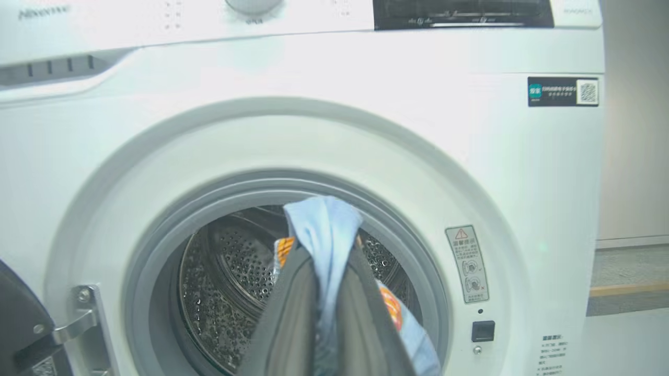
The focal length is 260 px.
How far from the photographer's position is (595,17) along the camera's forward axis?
0.636ft

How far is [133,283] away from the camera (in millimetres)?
231

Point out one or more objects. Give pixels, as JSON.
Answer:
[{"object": "perforated steel drum", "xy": [225, 282]}]

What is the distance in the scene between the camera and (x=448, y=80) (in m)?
0.20

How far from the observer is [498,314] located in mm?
240

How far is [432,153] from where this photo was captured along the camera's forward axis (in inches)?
8.38

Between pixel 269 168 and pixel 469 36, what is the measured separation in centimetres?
19.2

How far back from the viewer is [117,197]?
21.5cm

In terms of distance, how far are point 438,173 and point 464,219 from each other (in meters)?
0.05

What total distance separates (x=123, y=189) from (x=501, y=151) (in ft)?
1.04

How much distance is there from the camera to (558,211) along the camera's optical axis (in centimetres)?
21.1

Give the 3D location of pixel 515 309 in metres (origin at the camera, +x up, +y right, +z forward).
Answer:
(-0.121, 0.168, 0.231)

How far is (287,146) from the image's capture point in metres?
0.21

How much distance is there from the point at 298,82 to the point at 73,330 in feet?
0.97

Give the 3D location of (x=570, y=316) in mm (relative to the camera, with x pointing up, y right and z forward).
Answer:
(-125, 217, 223)
